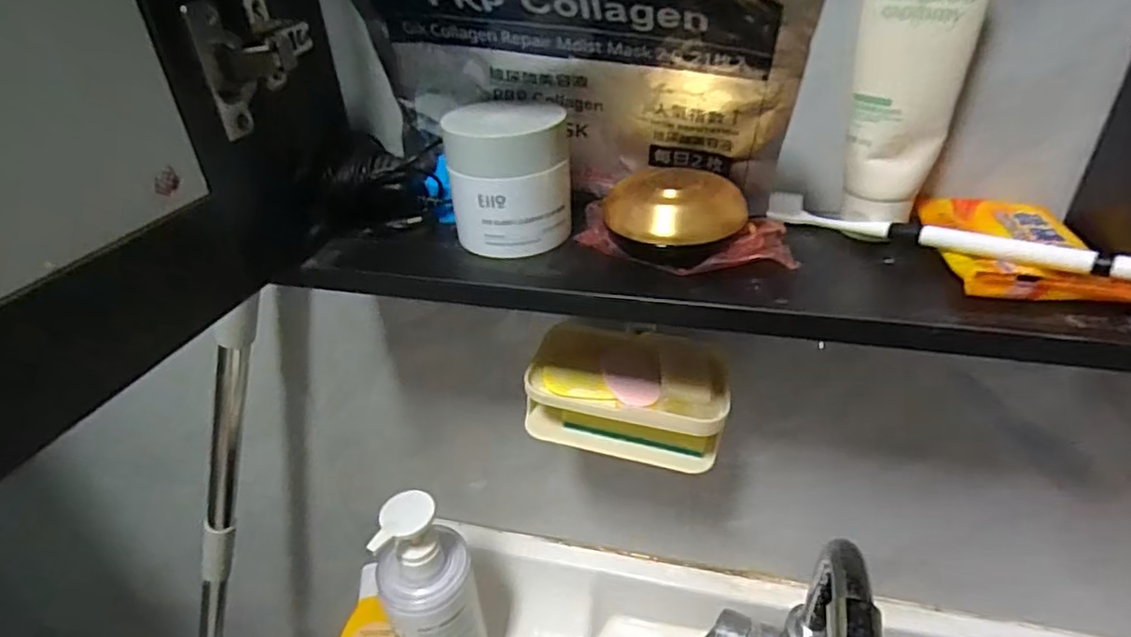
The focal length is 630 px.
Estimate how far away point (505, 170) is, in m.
0.34
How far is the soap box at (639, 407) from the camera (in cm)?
44.3
